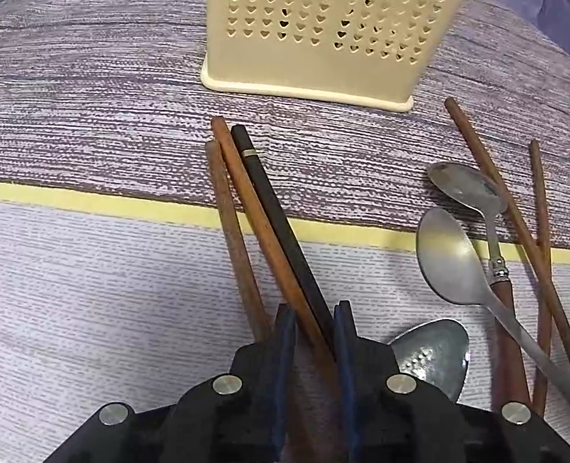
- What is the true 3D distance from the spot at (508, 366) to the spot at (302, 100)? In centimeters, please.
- approx. 17.6 cm
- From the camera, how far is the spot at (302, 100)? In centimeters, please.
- approx. 20.8 cm
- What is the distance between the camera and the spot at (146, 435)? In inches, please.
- approx. 2.6 in
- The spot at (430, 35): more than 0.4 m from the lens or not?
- no
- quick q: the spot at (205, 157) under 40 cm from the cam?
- yes
